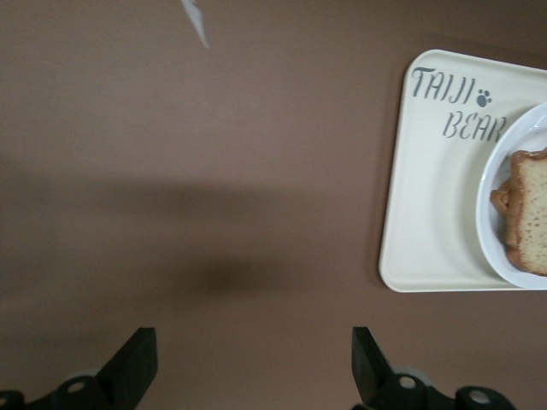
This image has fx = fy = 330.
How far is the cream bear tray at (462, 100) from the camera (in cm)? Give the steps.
Actual size ≈ 26.8 cm
Edges: (447, 290), (480, 58)
Size in the image = √((480 - 447)² + (290 - 58)²) = 234 px
Distance from the camera = focal length · actual size / size in the image = 330 · 26.8 / 234 = 37.8 cm
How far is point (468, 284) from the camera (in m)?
0.408
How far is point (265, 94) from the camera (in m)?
0.316
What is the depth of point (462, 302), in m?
0.413
